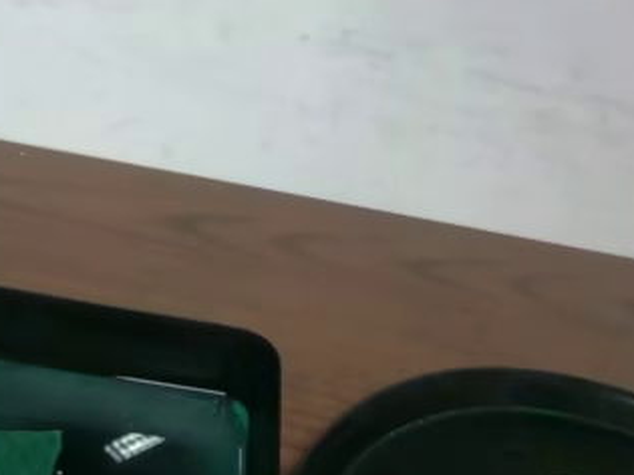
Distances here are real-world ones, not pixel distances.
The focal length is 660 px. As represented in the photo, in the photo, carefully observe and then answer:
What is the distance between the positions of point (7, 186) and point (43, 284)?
0.141 metres

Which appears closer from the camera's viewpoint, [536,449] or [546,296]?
[536,449]

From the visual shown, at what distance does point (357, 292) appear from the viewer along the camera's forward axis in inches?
18.97

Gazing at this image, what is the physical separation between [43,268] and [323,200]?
10.91 inches

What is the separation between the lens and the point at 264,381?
330 millimetres

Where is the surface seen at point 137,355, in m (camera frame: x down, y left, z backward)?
(0.062, 0.094, -0.335)

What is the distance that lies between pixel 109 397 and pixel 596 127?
1.618 ft

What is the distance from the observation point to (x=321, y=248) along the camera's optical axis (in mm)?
530

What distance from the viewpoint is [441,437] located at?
1.169 ft

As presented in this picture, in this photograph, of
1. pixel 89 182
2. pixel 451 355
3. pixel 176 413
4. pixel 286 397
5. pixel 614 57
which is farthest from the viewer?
pixel 614 57

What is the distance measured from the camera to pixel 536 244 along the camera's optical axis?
646 millimetres

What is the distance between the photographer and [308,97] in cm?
57.3

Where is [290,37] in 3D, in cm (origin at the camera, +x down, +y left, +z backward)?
(-16.4, 2.3, -54.8)

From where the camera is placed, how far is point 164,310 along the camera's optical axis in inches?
15.90

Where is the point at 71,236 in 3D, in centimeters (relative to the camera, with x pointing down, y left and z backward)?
(-0.1, 17.5, -45.4)

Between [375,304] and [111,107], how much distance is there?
28.6 centimetres

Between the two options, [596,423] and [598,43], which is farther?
[598,43]

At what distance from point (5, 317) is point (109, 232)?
158 millimetres

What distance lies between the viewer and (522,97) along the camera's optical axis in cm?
59.3

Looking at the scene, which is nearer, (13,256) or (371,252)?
(13,256)

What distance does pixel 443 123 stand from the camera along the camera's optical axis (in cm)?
59.8

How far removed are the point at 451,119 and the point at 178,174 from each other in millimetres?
249

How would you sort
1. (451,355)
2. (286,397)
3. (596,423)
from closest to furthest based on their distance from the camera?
(286,397) < (596,423) < (451,355)
